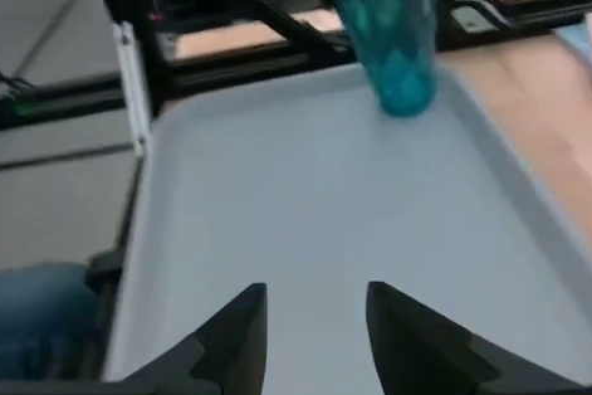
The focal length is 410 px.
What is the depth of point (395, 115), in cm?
44.4
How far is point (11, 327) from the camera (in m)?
0.566
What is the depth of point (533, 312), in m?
0.286
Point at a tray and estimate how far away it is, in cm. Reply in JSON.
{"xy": [314, 195], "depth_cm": 39.7}
